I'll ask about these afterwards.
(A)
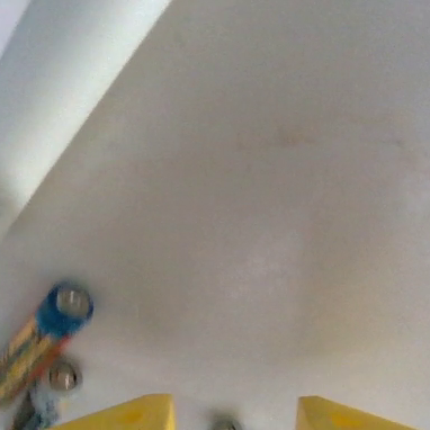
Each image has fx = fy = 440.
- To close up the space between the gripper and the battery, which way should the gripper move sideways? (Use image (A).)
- left
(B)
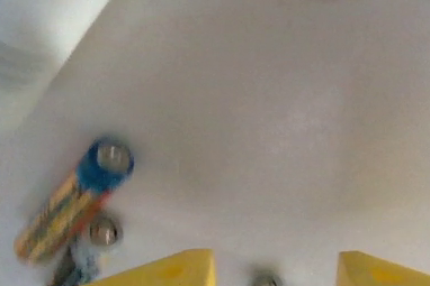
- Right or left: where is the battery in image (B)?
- left
